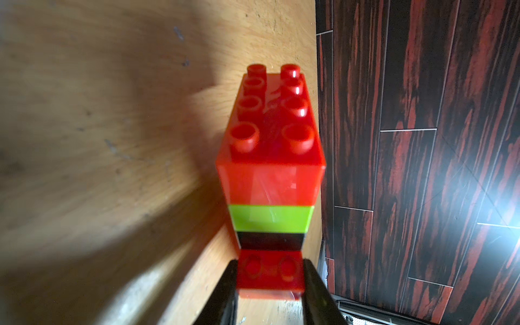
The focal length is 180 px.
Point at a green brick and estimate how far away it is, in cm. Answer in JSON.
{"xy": [253, 218], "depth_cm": 7.5}
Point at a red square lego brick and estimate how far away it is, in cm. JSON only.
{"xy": [271, 158], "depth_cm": 5.7}
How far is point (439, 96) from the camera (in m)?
0.398
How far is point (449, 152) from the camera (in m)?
0.424
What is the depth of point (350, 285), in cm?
68.4
